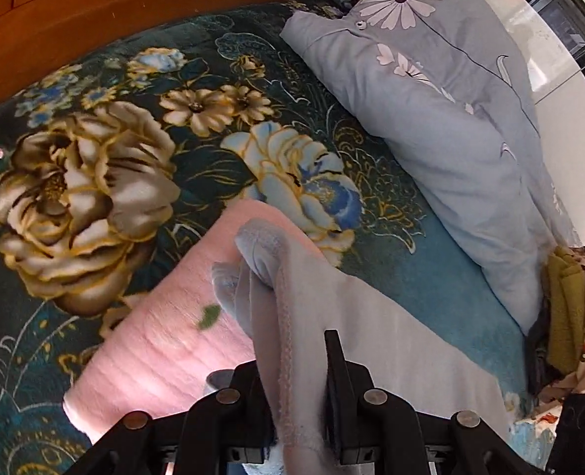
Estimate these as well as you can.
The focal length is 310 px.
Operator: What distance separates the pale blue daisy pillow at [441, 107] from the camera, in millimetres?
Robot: ~378 millimetres
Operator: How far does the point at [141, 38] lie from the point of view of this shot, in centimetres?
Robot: ~34.3 centimetres
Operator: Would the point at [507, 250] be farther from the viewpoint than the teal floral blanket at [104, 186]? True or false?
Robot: true
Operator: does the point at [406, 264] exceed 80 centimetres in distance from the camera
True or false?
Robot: false
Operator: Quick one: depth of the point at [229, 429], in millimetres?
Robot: ~67 millimetres
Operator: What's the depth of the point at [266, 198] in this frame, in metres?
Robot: ~0.322 metres
